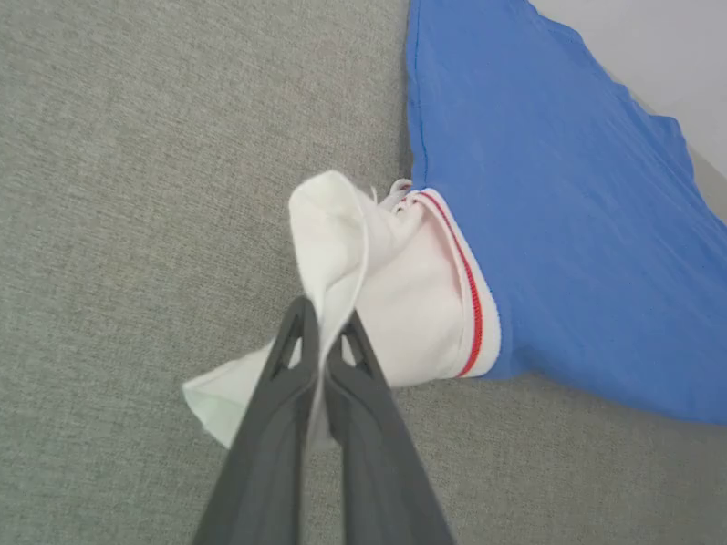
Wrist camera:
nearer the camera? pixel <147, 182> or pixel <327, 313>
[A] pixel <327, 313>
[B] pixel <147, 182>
A
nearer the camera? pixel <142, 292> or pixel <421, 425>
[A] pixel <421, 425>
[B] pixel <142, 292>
B
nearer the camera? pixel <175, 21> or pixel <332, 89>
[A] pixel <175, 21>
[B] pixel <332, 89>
A
